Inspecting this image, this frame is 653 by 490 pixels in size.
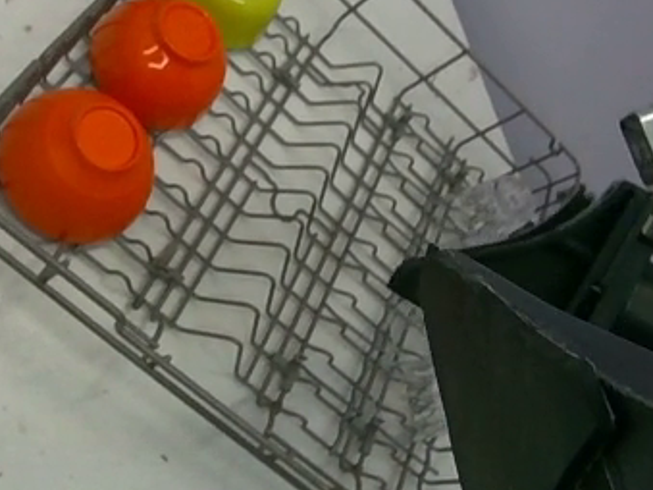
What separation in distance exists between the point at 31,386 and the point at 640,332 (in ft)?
1.139

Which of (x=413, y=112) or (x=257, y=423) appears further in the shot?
(x=413, y=112)

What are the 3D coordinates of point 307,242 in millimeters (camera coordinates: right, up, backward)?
(-17, 3, -636)

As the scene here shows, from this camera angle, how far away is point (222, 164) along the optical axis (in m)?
0.599

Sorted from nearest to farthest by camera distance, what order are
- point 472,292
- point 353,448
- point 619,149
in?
point 472,292 < point 353,448 < point 619,149

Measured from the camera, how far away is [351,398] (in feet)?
2.007

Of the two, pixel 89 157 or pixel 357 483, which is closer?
pixel 89 157

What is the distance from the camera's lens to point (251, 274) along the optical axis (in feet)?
1.936

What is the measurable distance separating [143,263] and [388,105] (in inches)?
13.18

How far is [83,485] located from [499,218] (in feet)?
1.416

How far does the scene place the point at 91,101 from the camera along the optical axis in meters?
0.473

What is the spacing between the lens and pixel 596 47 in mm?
832

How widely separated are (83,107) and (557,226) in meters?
0.292

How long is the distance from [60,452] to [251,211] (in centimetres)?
23.8

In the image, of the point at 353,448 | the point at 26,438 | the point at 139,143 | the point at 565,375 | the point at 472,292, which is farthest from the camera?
the point at 353,448

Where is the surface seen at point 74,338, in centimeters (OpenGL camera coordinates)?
(-16.6, -6.2, -48.7)

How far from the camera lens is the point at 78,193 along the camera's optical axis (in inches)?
18.17

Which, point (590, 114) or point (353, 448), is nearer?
point (353, 448)

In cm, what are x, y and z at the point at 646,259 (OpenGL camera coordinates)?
(15.0, -0.6, -37.7)

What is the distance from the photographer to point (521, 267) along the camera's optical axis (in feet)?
1.262

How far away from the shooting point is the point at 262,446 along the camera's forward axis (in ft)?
1.551

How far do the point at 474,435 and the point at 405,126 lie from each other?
652 mm

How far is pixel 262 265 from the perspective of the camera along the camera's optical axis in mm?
600
